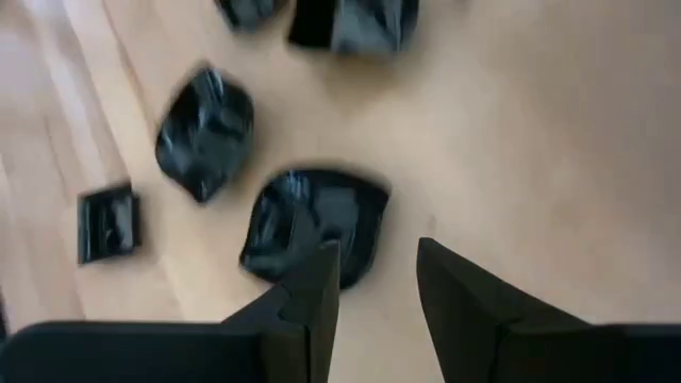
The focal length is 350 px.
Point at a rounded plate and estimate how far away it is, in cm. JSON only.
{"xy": [315, 222], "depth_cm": 21.9}
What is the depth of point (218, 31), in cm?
30.1
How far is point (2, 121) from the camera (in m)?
0.37
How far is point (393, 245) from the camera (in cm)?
22.8
